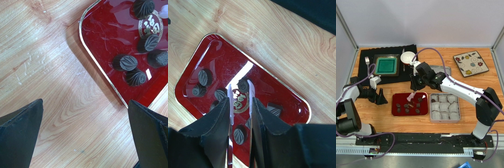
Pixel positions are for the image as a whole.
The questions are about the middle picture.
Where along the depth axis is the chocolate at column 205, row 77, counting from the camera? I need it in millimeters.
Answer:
approximately 295 mm
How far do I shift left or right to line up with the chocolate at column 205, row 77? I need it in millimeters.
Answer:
left 68 mm
